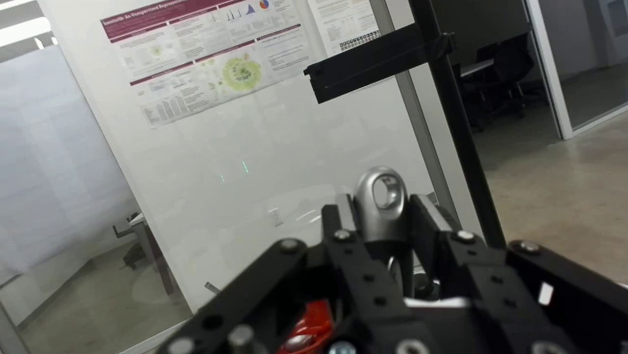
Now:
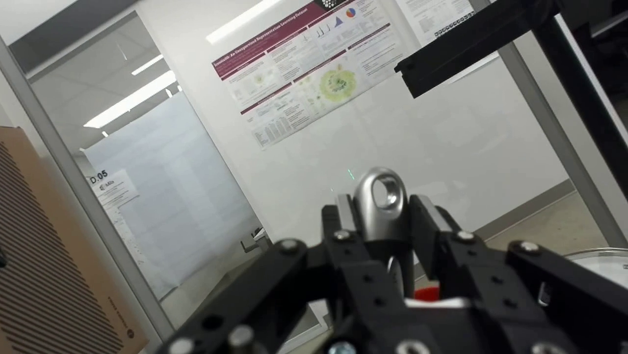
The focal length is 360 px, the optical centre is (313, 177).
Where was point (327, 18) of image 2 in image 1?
[239, 4]
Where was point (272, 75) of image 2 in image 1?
[172, 50]
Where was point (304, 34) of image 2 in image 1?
[213, 14]
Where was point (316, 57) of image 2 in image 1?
[223, 41]
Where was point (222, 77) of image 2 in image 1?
[111, 40]
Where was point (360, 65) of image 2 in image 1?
[267, 59]
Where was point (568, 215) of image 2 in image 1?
hidden
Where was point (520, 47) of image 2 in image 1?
[412, 73]
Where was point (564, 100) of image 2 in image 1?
[441, 125]
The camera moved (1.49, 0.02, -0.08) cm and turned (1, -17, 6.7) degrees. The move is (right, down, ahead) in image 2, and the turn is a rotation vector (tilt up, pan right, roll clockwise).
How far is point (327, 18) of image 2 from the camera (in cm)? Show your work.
In image 1: (239, 4)
Lens distortion: small
Without the rotation = (239, 4) rotated by (-1, 17, -6.7) degrees = (328, 19)
Shift in x = 328 − 327 = 1 px, too small to triangulate
Estimated depth ≈ 253.3 cm
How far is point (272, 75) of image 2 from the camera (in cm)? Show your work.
In image 1: (172, 50)
Lens distortion: small
Without the rotation = (172, 50) rotated by (-1, 17, -6.7) degrees = (273, 76)
Shift in x = 273 − 272 = 1 px, too small to triangulate
Estimated depth ≈ 254.9 cm
